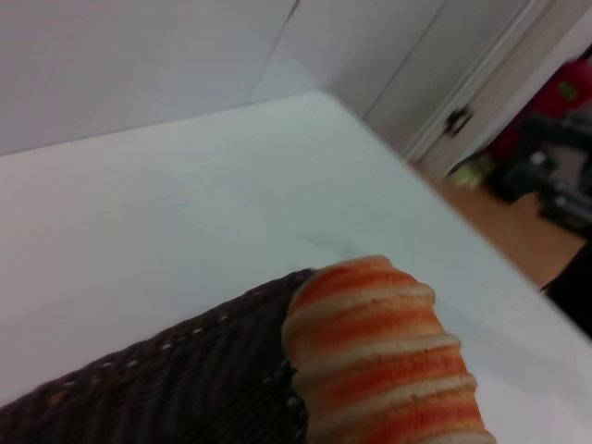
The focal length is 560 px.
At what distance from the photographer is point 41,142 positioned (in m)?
0.499

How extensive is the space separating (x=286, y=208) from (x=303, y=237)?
41mm

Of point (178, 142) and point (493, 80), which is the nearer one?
point (178, 142)

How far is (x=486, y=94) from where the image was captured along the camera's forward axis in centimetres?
184.2

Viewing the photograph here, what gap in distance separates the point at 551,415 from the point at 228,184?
42.8 cm

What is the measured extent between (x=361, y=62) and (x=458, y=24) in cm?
31.6

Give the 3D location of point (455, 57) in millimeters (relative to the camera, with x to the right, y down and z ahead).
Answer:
(356, -359, 1222)

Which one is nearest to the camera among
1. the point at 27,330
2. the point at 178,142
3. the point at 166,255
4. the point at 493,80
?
the point at 27,330

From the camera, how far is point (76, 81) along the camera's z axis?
470mm

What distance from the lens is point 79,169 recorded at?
1.680 feet

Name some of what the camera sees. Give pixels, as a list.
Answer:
- bread [378, 356]

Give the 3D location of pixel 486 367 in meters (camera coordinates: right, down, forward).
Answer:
(0.212, 0.155, 0.614)

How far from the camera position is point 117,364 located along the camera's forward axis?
37.3cm

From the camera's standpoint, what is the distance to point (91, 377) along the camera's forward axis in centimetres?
36.0

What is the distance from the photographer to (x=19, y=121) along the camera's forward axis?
1.505ft

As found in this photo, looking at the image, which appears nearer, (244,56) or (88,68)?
(88,68)

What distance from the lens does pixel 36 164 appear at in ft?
1.612

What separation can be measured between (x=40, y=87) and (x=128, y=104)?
0.106m
